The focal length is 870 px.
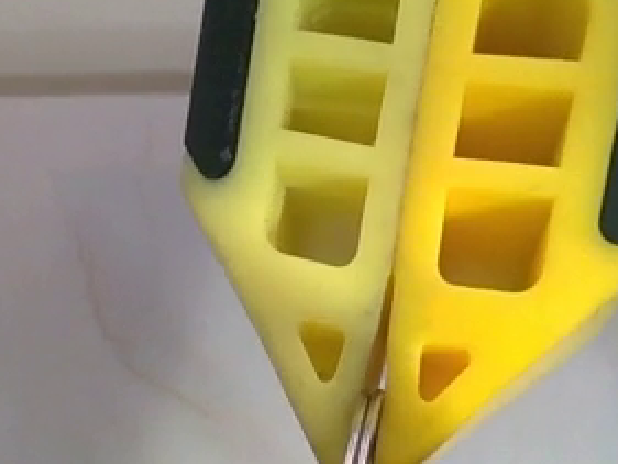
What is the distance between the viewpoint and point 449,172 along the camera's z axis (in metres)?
0.091

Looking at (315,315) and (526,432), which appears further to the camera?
(526,432)

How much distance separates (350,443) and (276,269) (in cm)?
2.0

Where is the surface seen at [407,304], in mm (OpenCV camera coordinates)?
(10, 8, 91)

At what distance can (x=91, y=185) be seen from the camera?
1.829 ft

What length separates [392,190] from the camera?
0.301ft

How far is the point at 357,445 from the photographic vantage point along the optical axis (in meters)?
0.092

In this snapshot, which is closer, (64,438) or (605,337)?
(64,438)

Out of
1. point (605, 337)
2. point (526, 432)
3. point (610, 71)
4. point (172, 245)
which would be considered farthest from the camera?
point (172, 245)

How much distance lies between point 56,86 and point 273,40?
27.49 inches

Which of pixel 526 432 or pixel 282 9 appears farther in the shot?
pixel 526 432

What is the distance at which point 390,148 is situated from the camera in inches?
3.62

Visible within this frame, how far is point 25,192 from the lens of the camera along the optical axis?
55.6cm

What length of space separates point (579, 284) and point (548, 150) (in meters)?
0.015

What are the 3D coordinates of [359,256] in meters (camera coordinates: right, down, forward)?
(0.005, 0.003, 0.092)

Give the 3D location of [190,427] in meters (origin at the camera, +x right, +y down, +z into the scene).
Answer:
(-0.053, 0.087, 0.383)

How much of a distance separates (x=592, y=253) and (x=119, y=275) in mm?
410

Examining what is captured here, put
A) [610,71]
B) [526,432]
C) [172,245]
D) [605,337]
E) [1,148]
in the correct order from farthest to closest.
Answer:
[1,148] → [172,245] → [605,337] → [526,432] → [610,71]

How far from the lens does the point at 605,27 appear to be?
89 mm

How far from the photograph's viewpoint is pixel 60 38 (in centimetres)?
72.2

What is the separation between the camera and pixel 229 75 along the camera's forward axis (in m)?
0.094

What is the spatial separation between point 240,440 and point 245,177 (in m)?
0.297

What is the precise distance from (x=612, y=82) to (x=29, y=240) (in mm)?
466
